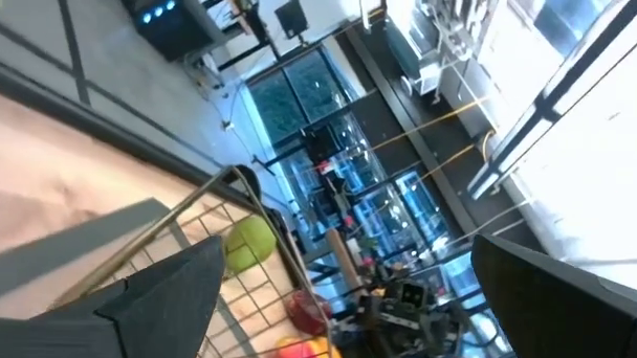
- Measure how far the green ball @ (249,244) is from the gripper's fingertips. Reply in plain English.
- Around 41.0cm to the green ball @ (249,244).
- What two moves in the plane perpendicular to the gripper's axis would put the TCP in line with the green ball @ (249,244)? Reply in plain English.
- It's 11.1cm left and 18.8cm down.
